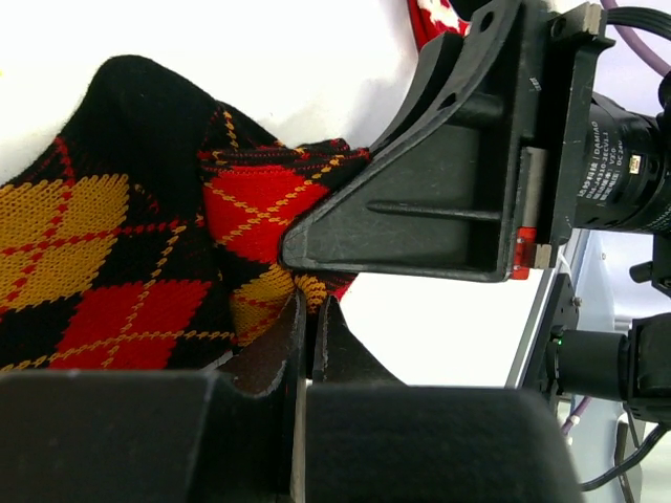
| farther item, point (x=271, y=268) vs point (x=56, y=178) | point (x=271, y=268) |
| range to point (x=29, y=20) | 118 millimetres |
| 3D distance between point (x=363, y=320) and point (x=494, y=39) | 140 millimetres |
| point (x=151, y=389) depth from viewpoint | 34 millimetres |
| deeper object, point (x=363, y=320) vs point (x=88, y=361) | point (x=363, y=320) |
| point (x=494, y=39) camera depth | 138 millimetres |
